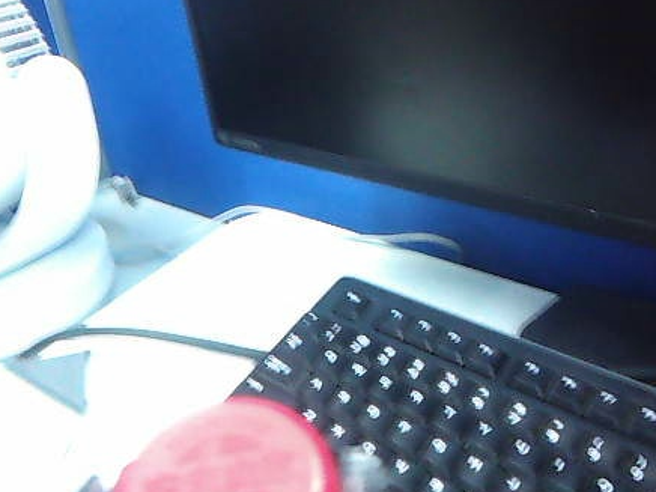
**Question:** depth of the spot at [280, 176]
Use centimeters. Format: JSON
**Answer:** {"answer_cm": 60.1}

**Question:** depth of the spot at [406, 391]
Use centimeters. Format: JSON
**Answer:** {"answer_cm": 37.0}

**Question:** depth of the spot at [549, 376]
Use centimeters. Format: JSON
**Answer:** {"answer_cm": 36.4}

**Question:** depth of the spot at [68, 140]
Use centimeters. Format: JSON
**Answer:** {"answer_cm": 47.3}

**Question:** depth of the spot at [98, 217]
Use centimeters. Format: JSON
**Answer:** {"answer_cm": 72.1}

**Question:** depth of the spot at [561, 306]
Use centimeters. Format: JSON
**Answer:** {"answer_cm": 44.9}

